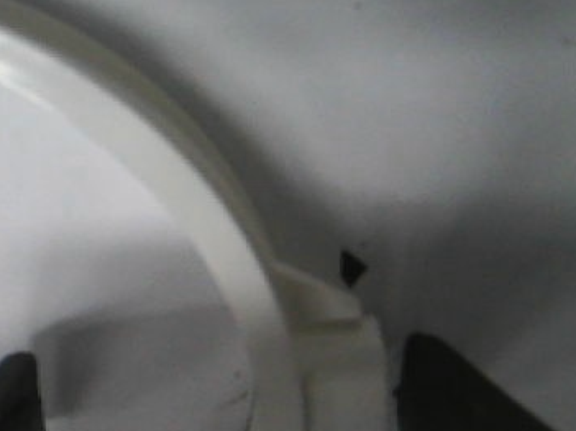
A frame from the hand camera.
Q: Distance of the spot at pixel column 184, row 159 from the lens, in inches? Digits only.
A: 3.9
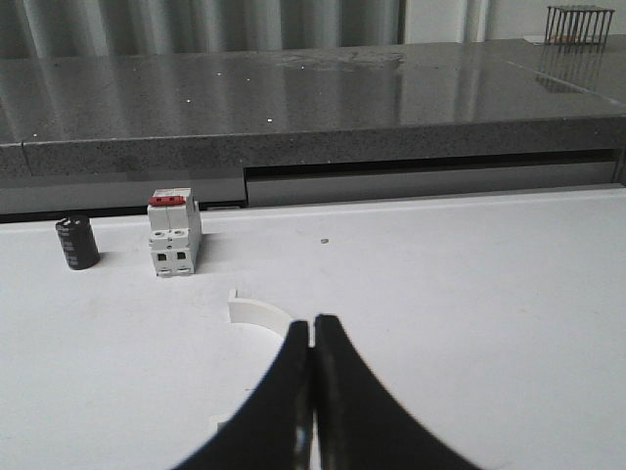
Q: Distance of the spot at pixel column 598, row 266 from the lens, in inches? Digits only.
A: 17.8
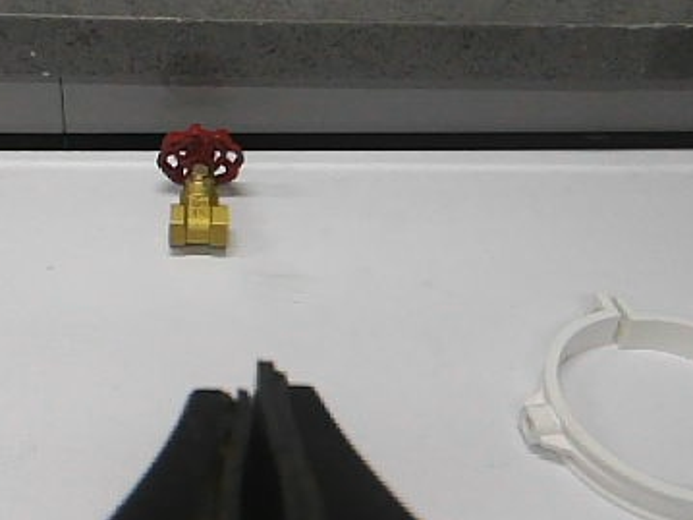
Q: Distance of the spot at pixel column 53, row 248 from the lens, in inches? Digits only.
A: 20.8
